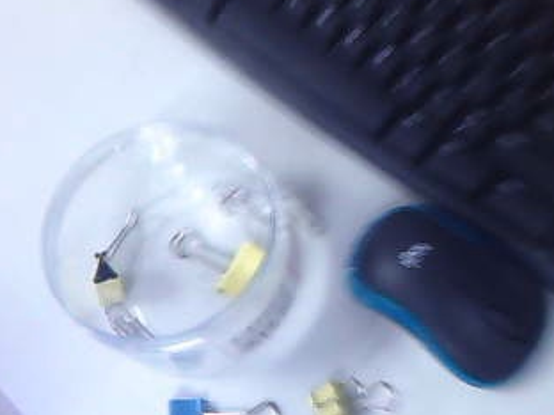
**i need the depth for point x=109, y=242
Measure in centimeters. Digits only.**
41.7

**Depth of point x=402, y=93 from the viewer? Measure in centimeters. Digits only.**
38.8

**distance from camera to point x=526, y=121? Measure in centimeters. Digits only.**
36.8

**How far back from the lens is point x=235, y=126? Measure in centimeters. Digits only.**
42.6

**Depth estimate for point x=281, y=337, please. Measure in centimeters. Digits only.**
38.3

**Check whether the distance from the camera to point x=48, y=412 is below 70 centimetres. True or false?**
True

